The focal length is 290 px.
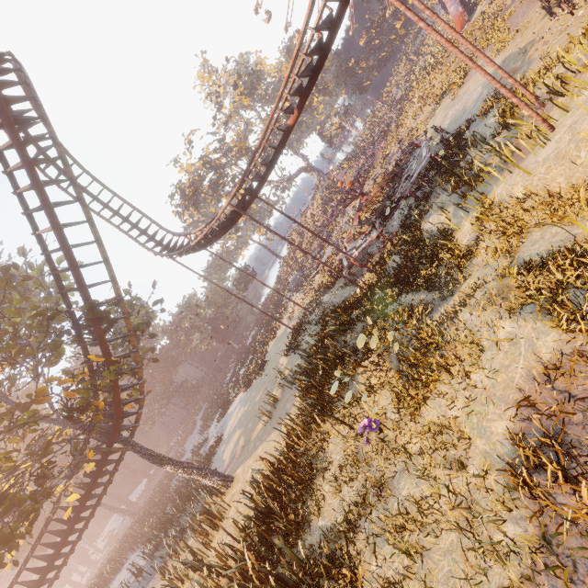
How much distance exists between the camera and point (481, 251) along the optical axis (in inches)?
432

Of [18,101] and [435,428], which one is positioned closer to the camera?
[435,428]

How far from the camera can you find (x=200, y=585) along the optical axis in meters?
9.59

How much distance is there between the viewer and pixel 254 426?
2130 centimetres

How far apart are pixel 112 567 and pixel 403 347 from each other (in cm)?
3951

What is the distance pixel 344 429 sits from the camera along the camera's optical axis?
9.66m

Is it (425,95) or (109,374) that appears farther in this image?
(425,95)

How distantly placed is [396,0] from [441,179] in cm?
1004

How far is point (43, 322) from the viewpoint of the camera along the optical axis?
14.8 m

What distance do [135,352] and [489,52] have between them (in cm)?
3164

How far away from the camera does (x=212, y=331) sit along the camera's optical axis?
202ft

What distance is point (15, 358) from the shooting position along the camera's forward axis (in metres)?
13.5

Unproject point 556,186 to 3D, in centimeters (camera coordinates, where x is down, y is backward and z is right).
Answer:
(-324, -889, 793)

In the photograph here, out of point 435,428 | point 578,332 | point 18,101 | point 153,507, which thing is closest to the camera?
point 578,332

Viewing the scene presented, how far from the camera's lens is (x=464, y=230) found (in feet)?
40.8

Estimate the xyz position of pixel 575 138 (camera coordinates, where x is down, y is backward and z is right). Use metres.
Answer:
(-4.61, -8.70, 8.34)

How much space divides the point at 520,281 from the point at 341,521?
24.0 feet

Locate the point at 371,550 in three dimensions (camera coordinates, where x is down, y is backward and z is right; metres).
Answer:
(4.83, -5.53, 1.46)

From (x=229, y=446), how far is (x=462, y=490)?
920 inches

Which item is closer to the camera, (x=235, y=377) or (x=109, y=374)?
(x=109, y=374)

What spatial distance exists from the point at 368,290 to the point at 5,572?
8163 centimetres

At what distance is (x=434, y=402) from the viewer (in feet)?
22.6

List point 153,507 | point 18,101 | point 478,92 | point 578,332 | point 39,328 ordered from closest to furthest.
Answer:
1. point 578,332
2. point 18,101
3. point 39,328
4. point 478,92
5. point 153,507
